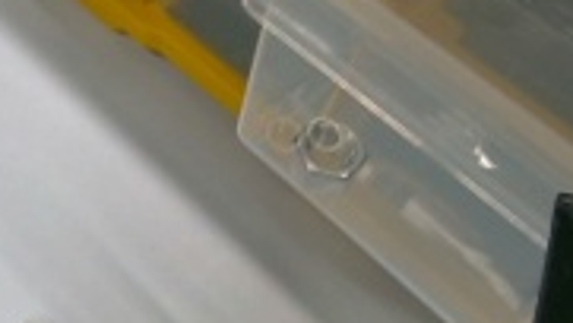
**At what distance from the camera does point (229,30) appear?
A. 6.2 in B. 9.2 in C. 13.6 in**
C.

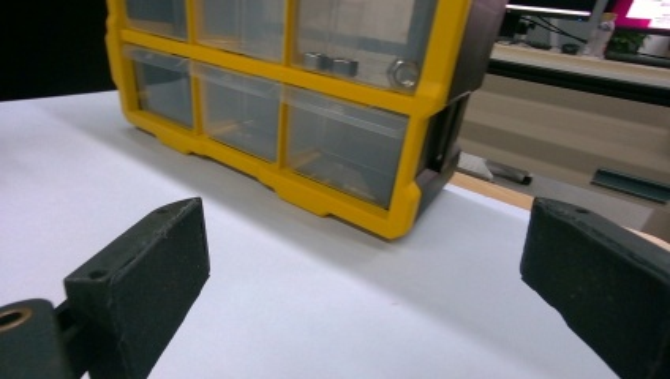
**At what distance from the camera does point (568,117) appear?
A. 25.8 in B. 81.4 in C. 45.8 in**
C.

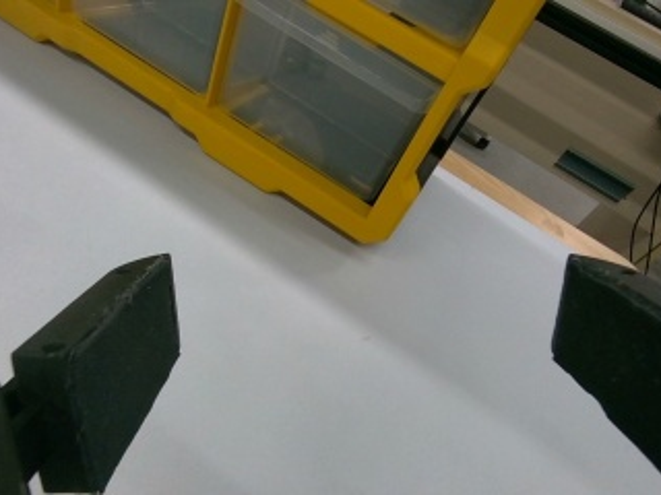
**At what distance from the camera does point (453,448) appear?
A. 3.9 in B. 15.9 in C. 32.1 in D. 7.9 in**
D.

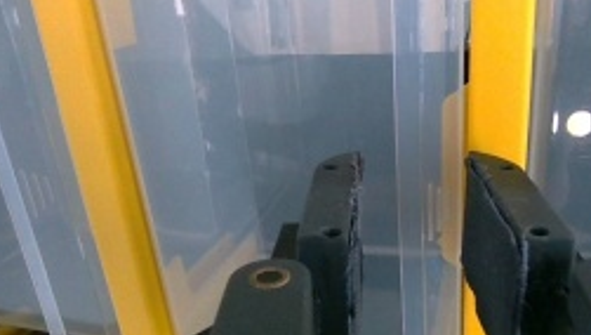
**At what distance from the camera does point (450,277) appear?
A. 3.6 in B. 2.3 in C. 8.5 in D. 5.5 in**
A.

